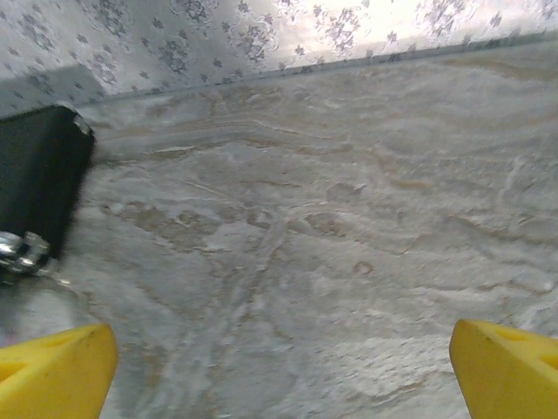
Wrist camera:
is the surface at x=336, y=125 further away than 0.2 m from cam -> yes
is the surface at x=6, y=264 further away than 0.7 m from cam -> no
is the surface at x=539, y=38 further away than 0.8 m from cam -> no
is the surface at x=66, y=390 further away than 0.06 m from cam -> yes
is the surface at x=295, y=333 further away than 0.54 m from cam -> no
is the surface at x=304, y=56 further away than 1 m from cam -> no
